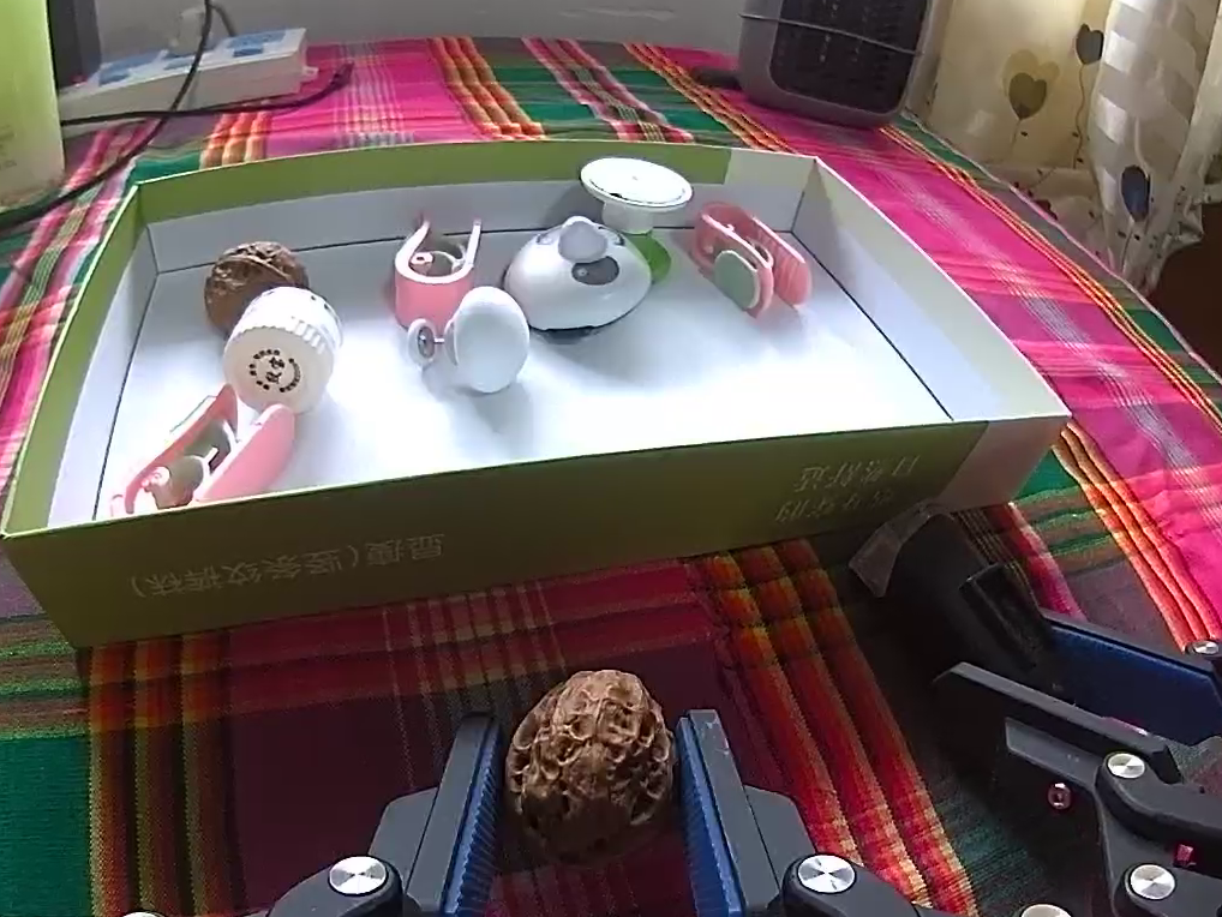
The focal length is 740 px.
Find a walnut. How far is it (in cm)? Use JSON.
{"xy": [589, 761], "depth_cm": 10.1}
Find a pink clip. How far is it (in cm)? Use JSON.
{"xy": [430, 274], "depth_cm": 20.1}
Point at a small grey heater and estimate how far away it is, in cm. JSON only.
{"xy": [837, 3], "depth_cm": 33.2}
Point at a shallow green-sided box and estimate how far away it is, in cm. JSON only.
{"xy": [683, 420], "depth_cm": 18.8}
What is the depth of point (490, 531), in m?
0.132
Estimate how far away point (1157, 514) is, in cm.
20.0
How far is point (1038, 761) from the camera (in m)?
0.108
